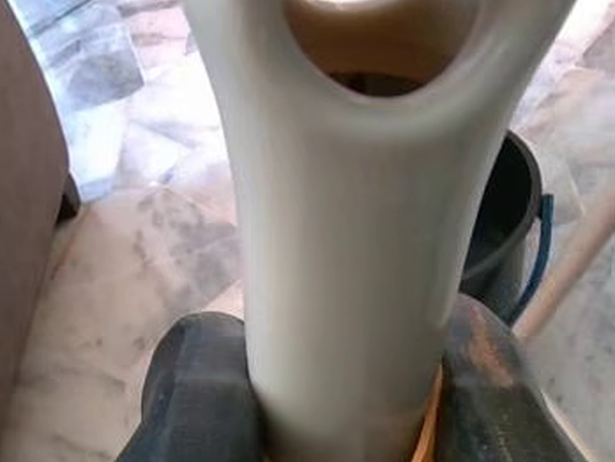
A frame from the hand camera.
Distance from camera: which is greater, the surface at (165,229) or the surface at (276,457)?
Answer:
the surface at (165,229)
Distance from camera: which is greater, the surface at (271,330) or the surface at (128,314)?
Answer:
the surface at (128,314)
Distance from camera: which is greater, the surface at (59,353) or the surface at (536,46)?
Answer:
the surface at (59,353)
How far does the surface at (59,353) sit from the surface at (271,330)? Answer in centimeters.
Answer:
approximately 116.3 cm
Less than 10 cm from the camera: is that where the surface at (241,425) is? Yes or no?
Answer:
yes
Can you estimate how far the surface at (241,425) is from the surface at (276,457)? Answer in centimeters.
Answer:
approximately 1.0 cm
